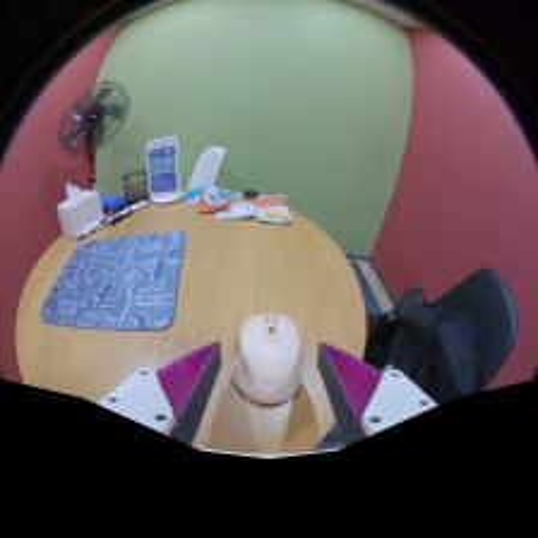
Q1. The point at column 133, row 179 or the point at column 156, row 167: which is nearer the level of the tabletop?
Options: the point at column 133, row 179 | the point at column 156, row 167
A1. the point at column 133, row 179

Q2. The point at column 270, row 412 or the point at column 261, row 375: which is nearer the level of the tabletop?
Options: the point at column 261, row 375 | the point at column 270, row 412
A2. the point at column 270, row 412

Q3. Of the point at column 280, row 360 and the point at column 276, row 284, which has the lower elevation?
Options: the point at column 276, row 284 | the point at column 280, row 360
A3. the point at column 276, row 284

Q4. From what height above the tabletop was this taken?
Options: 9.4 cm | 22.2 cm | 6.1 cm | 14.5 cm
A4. 22.2 cm

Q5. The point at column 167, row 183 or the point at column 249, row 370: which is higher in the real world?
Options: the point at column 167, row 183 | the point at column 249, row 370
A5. the point at column 167, row 183

